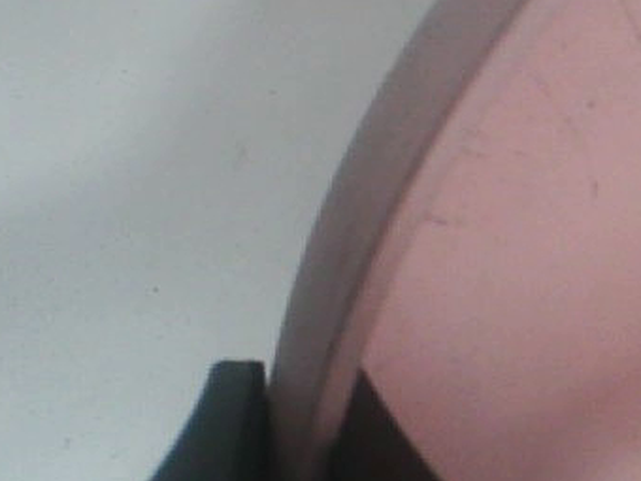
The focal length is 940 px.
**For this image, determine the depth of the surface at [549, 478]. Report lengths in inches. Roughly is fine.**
about 5 in

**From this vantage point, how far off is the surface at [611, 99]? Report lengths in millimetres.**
about 110 mm

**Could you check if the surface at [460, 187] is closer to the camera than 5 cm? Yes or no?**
no

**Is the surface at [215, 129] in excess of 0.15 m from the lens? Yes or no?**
yes

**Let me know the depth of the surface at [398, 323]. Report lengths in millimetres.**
about 110 mm

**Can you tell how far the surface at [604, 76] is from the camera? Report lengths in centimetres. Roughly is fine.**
about 11 cm

